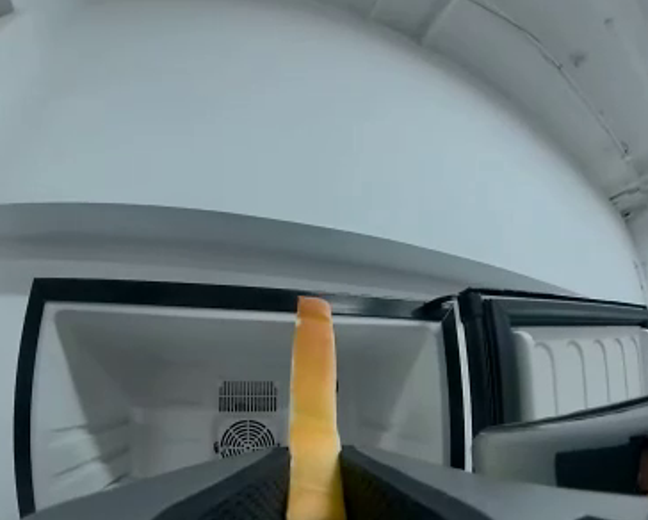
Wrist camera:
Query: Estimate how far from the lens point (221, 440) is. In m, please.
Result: 0.304 m.
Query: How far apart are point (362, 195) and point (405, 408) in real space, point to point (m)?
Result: 0.494 m.
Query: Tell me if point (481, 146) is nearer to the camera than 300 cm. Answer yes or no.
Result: Yes.
